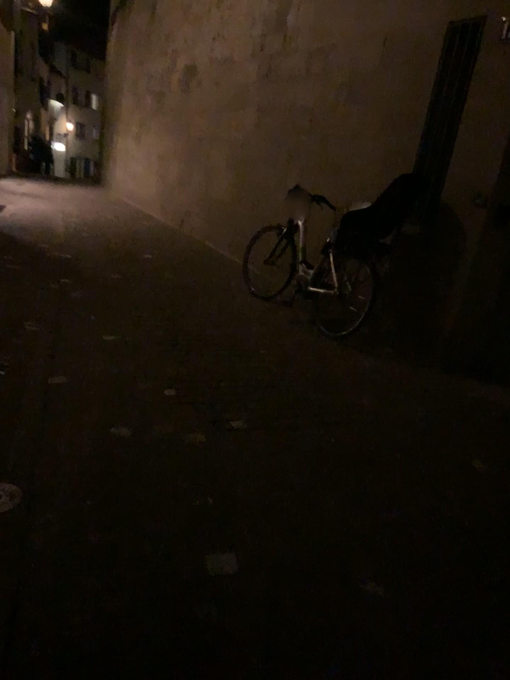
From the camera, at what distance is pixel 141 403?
9.90 ft

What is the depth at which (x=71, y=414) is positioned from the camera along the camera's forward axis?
2811mm

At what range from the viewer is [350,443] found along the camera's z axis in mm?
2836

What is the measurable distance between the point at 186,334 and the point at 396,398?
61.8 inches

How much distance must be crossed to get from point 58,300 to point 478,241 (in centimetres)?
318

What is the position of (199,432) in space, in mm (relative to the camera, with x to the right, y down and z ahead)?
(-271, 497, 2799)

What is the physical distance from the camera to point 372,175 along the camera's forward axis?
4789 mm

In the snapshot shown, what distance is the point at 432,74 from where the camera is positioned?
4.23 m

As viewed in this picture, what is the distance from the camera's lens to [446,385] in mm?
3752

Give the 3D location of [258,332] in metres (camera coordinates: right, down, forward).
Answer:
(0.03, 0.00, 4.34)

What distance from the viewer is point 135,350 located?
3.72 metres

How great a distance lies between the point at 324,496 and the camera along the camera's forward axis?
2367 millimetres

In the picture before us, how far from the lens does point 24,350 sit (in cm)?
350

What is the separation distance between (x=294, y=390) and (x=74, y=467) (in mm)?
1446

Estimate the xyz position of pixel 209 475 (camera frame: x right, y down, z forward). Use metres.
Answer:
(-0.19, 0.62, 2.44)

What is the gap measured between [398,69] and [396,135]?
49 centimetres
